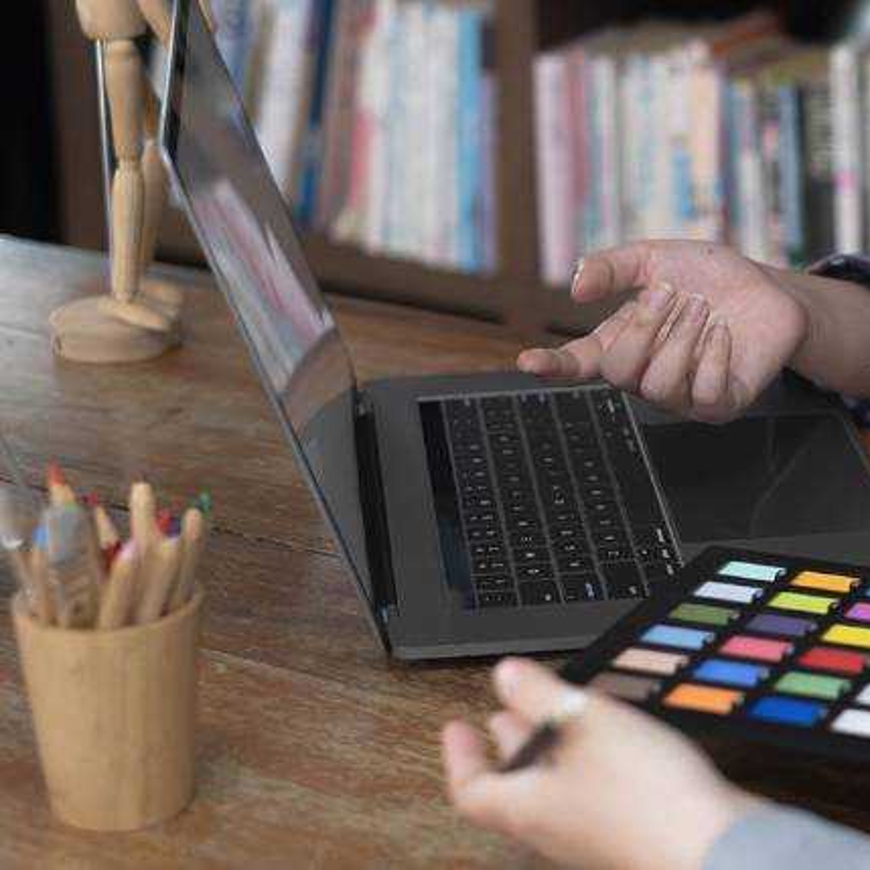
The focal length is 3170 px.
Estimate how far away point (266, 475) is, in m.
1.58
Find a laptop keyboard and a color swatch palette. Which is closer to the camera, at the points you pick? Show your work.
Laptop keyboard: pixel (546, 499), depth ~ 151.8 cm
Color swatch palette: pixel (812, 654), depth ~ 127.6 cm
Depths: 127.6 < 151.8
Answer: color swatch palette
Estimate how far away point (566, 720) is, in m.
1.17
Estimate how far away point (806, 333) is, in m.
1.62
